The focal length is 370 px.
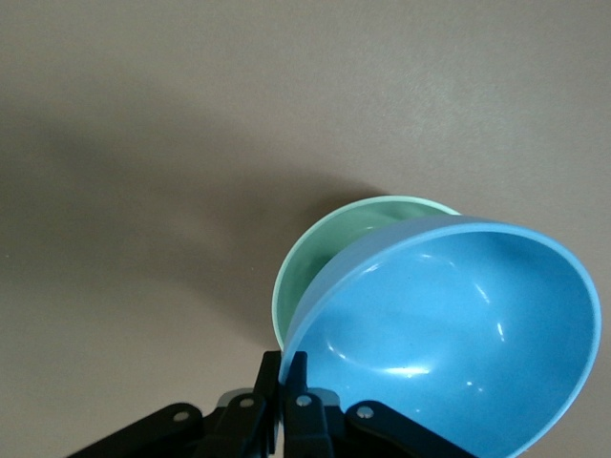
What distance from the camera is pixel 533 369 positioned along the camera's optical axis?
15.6 centimetres

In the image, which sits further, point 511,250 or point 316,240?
point 316,240

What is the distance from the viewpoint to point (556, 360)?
0.492 ft

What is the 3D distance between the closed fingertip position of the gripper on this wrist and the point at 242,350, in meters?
0.13

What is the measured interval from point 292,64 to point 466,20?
0.11 metres

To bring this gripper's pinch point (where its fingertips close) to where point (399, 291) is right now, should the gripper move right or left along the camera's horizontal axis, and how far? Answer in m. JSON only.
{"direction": "right", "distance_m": 0.053}

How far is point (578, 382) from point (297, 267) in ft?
0.45

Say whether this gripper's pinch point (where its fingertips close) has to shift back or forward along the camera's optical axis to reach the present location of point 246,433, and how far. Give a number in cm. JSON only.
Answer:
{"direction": "back", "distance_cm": 6.7}

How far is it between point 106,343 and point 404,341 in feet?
0.75

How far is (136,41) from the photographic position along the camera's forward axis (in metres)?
0.22

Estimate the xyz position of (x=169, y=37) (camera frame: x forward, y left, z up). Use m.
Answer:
(0.224, 0.085, 0.119)

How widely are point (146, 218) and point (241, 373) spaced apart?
13.8cm

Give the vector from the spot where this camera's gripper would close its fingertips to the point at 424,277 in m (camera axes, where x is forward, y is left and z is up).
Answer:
(0.006, -0.064, 0.042)

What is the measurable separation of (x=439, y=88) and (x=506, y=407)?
0.18m

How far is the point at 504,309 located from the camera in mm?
164

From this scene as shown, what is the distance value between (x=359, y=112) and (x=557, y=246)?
14.3cm

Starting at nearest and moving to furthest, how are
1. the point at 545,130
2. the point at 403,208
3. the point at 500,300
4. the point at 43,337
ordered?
the point at 500,300
the point at 403,208
the point at 545,130
the point at 43,337

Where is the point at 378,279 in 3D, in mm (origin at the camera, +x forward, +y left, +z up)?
(170, -32, -21)

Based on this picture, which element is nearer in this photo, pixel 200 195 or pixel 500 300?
pixel 500 300

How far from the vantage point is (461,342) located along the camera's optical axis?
173mm

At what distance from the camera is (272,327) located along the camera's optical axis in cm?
27.7

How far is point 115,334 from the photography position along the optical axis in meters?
0.28

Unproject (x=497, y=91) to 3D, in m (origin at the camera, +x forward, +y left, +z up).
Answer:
(0.229, -0.118, 0.089)

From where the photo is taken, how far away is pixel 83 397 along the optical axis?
0.30 metres

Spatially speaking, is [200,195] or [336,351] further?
[200,195]

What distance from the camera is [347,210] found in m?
0.21

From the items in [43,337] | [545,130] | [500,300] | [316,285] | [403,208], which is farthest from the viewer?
[43,337]
